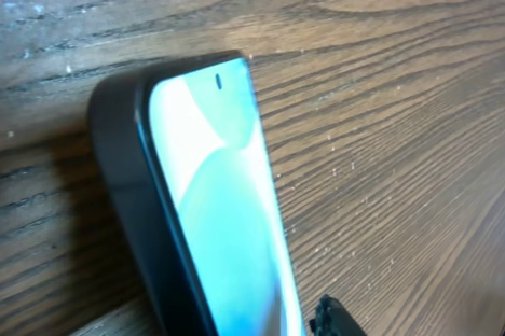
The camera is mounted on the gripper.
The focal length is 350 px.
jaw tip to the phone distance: 3.3 cm
